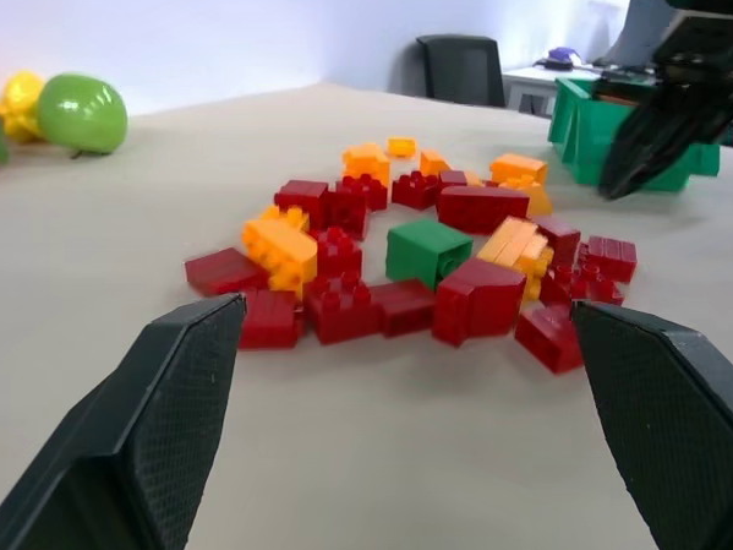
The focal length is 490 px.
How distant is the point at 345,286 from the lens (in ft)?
0.81

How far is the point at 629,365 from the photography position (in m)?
0.08

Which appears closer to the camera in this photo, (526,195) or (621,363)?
(621,363)

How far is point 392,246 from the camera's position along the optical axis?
29.1 centimetres

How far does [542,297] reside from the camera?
0.28 m

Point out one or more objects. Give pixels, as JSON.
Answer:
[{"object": "black chair", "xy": [461, 70]}]

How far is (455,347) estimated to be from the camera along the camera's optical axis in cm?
24.1

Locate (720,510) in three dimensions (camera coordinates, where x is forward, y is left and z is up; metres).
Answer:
(0.060, -0.045, -0.030)

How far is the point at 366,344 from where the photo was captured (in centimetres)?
24.1

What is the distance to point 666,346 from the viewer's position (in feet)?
0.24

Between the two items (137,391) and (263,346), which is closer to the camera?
(137,391)

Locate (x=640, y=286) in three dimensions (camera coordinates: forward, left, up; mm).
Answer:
(304, -176, -7)

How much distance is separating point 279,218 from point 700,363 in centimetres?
27.6

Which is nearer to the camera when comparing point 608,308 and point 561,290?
point 608,308

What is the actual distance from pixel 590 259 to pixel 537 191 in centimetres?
9.9

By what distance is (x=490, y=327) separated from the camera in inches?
9.76

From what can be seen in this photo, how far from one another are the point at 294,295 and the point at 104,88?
36.4 cm
